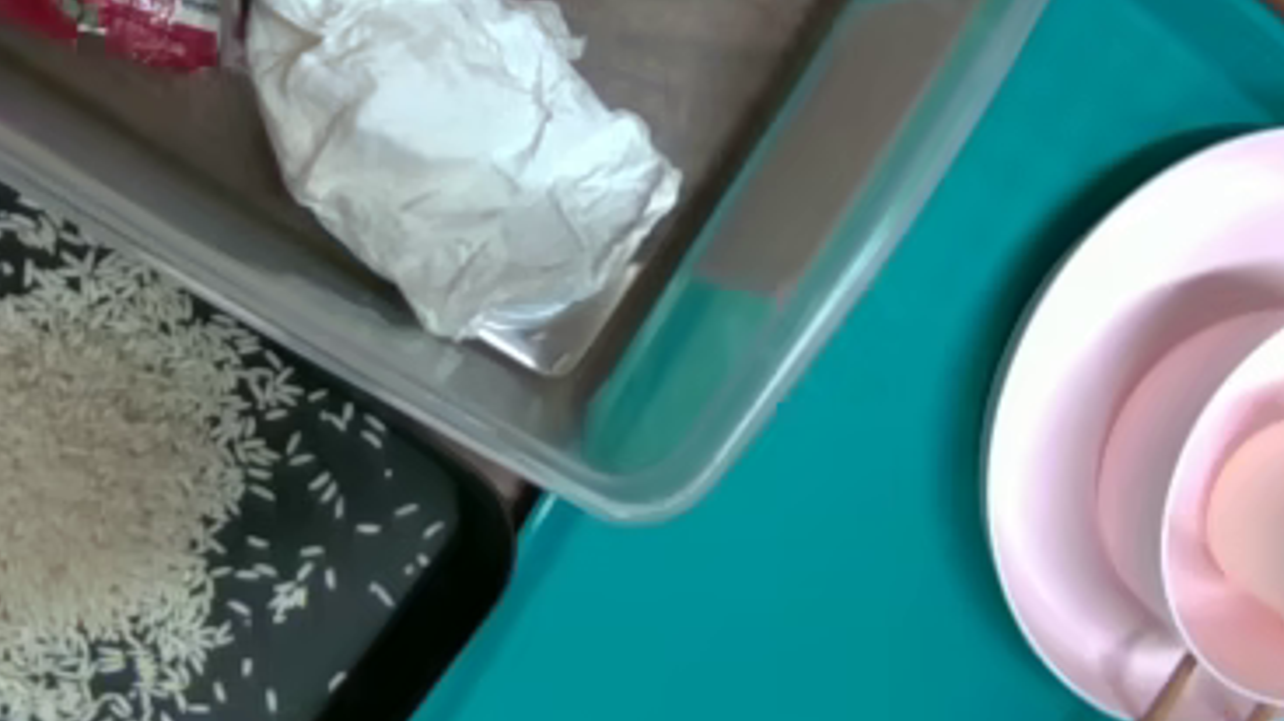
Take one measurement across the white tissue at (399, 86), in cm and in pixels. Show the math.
Physical span ≈ 6.3 cm
Edge pixels: (286, 170), (511, 5)
Span in pixels = √((511 - 286)² + (170 - 5)²) = 279 px
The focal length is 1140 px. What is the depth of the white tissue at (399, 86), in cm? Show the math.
Distance from the camera = focal length × physical span / span in pixels = 1140 × 6.3 / 279 = 25.7 cm
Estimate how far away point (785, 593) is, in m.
0.343
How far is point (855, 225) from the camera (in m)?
0.226
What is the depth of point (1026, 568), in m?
0.337
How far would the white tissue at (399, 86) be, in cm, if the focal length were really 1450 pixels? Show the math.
Distance from the camera = focal length × physical span / span in pixels = 1450 × 6.3 / 279 = 32.7 cm
